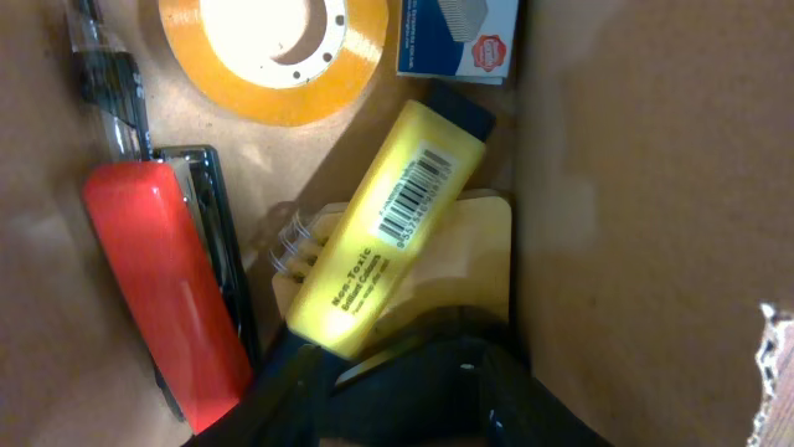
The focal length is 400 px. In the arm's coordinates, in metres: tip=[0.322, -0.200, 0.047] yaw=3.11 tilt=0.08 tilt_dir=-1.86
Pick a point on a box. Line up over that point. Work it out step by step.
Box: at (455, 31)
Where the gripper would land: (394, 297)
Error right in the picture ≈ 0.015 m
Error up in the picture ≈ 0.075 m
Picture right, in the arm's axes = (cos(yaw), sin(yaw)) = (cos(3.11), sin(3.11)) = (-1.000, 0.032)
Picture up, in the arm's axes = (-sin(yaw), cos(yaw)) = (-0.032, -1.000)
Move = error right × picture right + error up × picture up = 0.015 × (-1.000, 0.032) + 0.075 × (-0.032, -1.000) = (-0.017, -0.075) m
Goal = tip + move = (0.322, -0.200) + (-0.017, -0.075) = (0.305, -0.275) m
Distance to move = √((-0.017)² + (-0.075)²) = 0.077 m
Lined up to begin with (within 0.02 m)? 0.077 ≥ 0.02, so no
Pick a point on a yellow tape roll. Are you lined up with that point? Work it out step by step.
Yellow tape roll: at (282, 94)
Where the gripper would land: (394, 297)
Error right in the picture ≈ -0.031 m
Error up in the picture ≈ 0.059 m
Picture right, in the arm's axes = (cos(yaw), sin(yaw)) = (cos(3.11), sin(3.11)) = (-1.000, 0.032)
Picture up, in the arm's axes = (-sin(yaw), cos(yaw)) = (-0.032, -1.000)
Move = error right × picture right + error up × picture up = -0.031 × (-1.000, 0.032) + 0.059 × (-0.032, -1.000) = (0.029, -0.060) m
Goal = tip + move = (0.322, -0.200) + (0.029, -0.060) = (0.351, -0.260) m
Distance to move = √(0.029² + (-0.060)²) = 0.067 m
Lined up (within 0.02 m)? 0.067 ≥ 0.02, so no
